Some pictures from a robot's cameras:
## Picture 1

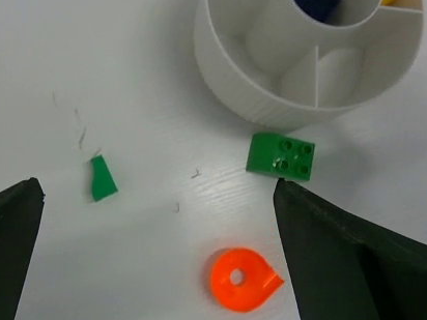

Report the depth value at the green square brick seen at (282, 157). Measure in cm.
33.1

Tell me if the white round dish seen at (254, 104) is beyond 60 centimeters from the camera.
nope

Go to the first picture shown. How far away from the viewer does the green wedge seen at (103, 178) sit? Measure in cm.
30.7

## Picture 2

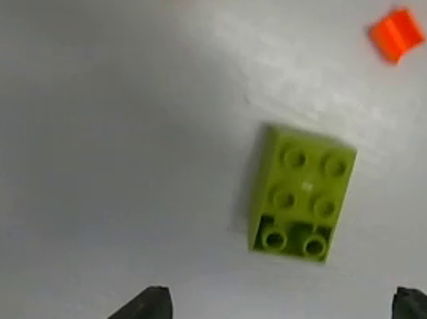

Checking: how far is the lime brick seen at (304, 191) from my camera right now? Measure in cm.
23.3

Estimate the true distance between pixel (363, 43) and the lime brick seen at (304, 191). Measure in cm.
6.3

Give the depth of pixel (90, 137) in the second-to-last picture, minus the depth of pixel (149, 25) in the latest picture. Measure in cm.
8.8

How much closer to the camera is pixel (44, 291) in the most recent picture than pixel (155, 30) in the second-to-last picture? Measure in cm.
9.0

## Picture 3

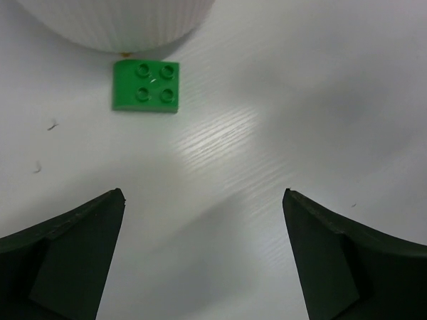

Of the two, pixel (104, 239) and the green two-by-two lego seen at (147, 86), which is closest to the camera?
pixel (104, 239)

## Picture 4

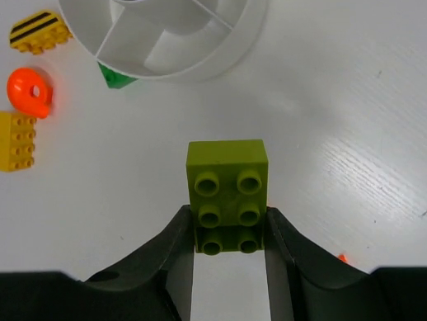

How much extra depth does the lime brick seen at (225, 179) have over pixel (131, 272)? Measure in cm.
5.1

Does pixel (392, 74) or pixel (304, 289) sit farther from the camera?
pixel (392, 74)

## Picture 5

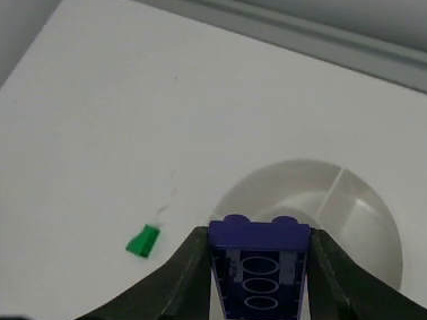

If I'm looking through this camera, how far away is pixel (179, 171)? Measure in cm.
48.2

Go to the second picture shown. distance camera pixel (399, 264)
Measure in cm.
26.3

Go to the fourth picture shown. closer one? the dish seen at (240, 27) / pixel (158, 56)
dish seen at (240, 27)

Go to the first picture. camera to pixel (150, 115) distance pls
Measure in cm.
33.4

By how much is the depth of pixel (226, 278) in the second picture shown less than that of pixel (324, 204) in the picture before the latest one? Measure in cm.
4.9

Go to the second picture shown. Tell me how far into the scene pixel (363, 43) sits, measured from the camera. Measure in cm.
24.2

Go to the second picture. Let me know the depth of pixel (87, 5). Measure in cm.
23.2

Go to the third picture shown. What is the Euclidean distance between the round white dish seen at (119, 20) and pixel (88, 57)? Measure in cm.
7.4

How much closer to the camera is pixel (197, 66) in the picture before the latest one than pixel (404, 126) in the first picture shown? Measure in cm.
13.3

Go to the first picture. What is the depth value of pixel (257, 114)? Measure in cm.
29.8

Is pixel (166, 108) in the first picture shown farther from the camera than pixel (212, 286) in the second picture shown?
yep

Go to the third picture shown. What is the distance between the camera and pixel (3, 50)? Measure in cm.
19.2

